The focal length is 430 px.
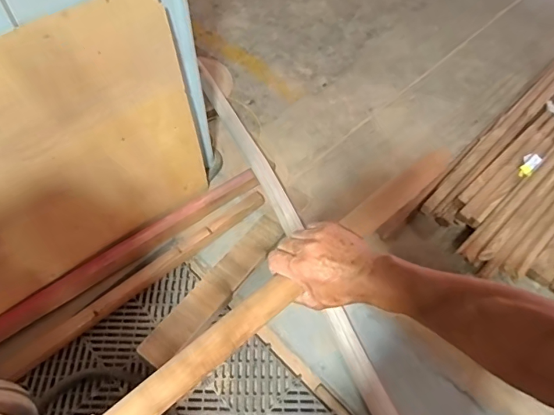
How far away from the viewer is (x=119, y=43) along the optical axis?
1.087 meters

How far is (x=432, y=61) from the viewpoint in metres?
2.095

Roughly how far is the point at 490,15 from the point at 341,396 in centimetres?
199.2

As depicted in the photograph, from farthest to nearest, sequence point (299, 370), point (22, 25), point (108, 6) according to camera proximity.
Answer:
point (299, 370) → point (108, 6) → point (22, 25)

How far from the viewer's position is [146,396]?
0.414 m

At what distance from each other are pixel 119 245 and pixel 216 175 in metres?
0.484

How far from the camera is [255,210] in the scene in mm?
1631

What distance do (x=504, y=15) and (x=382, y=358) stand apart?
1.606 meters

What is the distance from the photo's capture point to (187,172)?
1532 millimetres

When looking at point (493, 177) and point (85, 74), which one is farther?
point (493, 177)

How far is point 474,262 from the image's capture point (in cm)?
136.1

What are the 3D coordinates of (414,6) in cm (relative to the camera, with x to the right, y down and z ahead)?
(71.3, -105.1, 231.2)

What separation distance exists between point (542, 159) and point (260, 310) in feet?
4.704

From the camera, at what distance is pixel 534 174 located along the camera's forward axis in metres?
1.514

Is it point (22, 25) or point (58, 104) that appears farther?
point (58, 104)

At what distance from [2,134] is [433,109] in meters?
1.653

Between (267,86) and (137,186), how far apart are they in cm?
90.8

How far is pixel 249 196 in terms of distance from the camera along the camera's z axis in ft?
5.477

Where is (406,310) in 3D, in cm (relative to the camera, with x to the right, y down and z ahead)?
(12.5, 10.0, 42.7)

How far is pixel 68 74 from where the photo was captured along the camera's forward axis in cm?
104.5

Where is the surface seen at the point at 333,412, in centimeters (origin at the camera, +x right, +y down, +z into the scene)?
(16.4, 59.9, 127.7)

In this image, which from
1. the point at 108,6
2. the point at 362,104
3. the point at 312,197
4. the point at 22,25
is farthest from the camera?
the point at 362,104

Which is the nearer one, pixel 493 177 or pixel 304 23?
pixel 493 177
